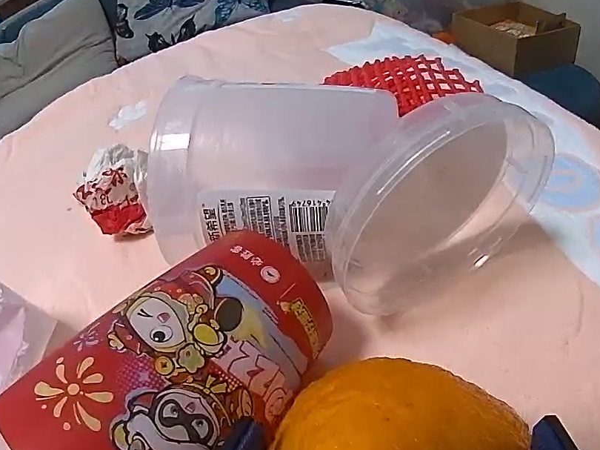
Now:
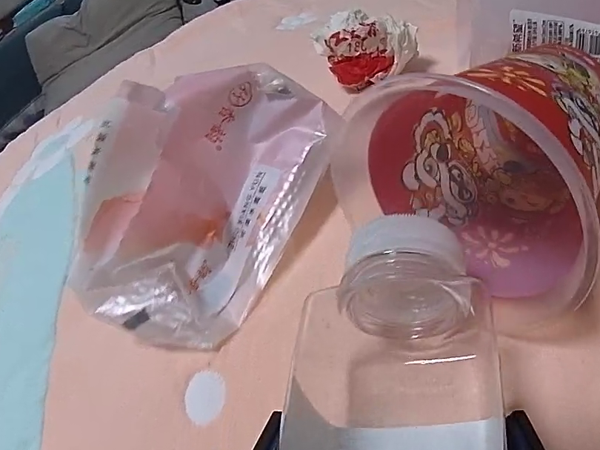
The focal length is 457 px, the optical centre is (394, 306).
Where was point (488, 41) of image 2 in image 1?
[172, 224]
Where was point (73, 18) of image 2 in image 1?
[11, 47]
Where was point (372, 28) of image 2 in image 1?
[119, 175]
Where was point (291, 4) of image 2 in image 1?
[136, 88]
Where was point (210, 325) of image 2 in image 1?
out of view
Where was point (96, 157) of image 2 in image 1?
out of view
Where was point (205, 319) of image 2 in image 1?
out of view
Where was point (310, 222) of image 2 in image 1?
hidden
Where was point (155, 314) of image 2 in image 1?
out of view
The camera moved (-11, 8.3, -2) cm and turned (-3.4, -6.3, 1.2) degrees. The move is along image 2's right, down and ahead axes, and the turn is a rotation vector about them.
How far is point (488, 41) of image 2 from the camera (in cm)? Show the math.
In image 1: (172, 224)
Lens distortion: too large to triangulate
Depth by eye ≈ 18.1 cm
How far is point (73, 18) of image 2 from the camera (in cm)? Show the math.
In image 1: (11, 47)
Lens distortion: too large to triangulate
Depth by eye ≈ 107.2 cm
